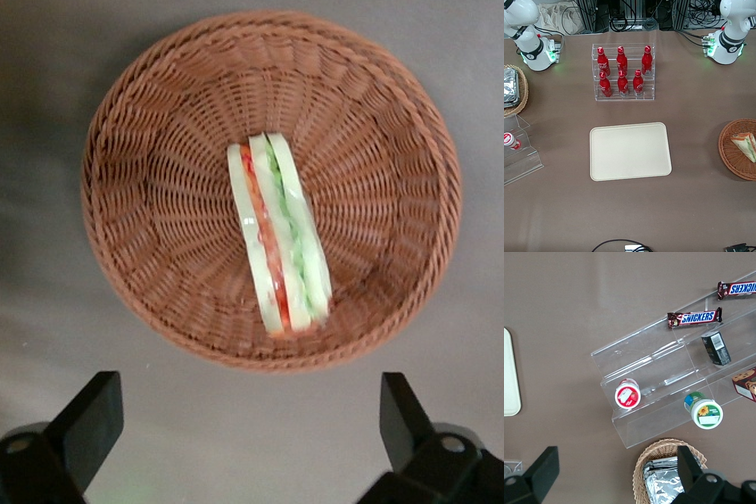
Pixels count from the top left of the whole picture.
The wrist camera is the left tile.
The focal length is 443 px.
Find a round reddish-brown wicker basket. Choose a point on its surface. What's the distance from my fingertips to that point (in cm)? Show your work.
Where the fingertips would meet: pixel (255, 378), depth ≈ 16.3 cm
Round reddish-brown wicker basket: pixel (149, 130), depth ≈ 35.5 cm
Forward = object depth - fingertip depth = 35.5 - 16.3 = 19.2 cm
Right of the fingertips ≈ -9.9 cm
Down from the fingertips ≈ -13.8 cm
Total distance = sqrt(forward^2 + right^2 + down^2) = sqrt(19.2^2 + (-9.9)^2 + (-13.8)^2) = 25.6 cm
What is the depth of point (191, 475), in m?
0.539
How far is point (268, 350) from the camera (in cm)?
40.2
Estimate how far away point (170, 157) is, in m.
0.368
